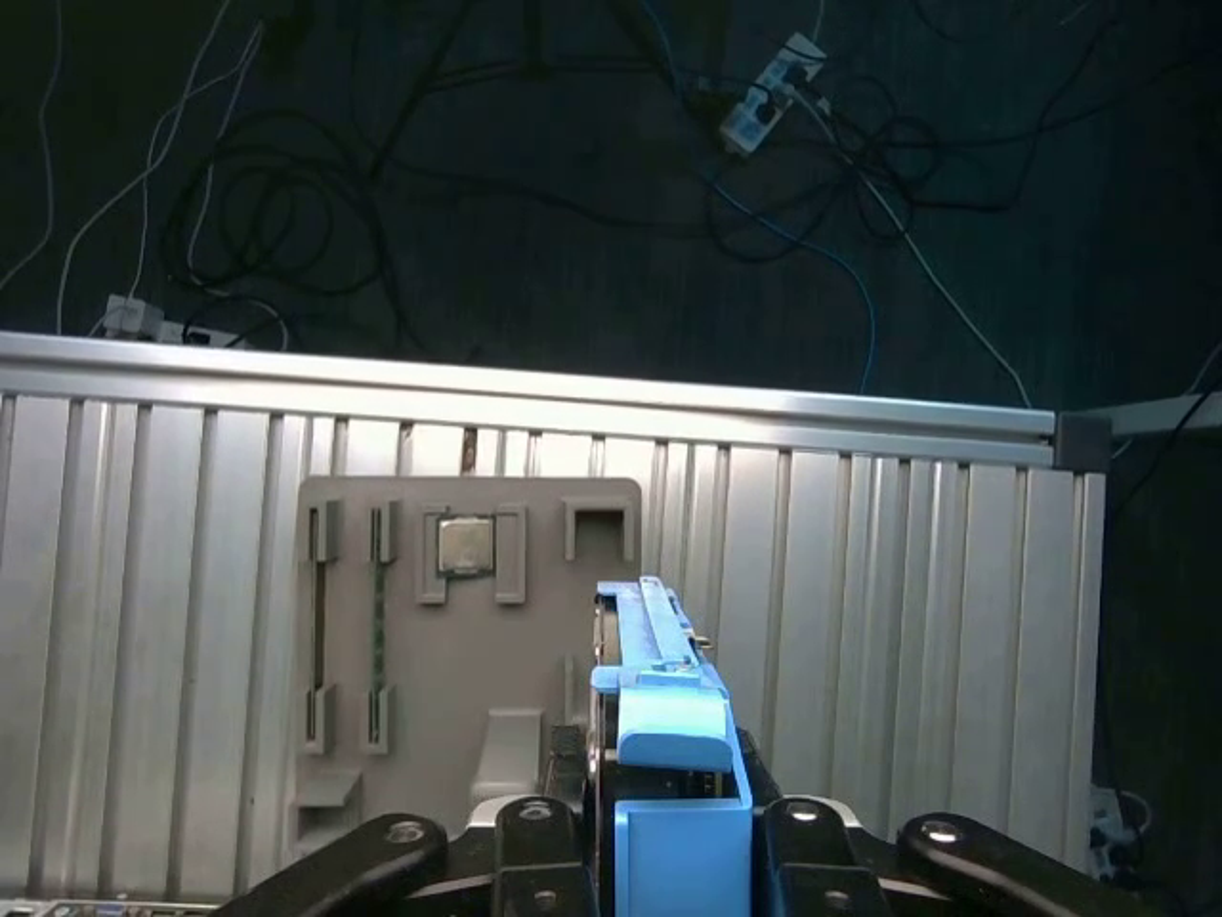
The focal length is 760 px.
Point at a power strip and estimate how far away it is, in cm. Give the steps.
Position in the image: (795, 65)
Edges: (728, 150), (812, 44)
Apparent size = sqrt((812 - 728)^2 + (150 - 44)^2) = 135 px
Actual size ≈ 25.0 cm
Depth = focal length * actual size / apparent size = 760 * 25.0 / 135 = 140.7 cm
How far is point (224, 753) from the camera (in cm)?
45.6
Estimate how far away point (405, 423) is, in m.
0.47
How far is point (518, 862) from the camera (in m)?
0.09
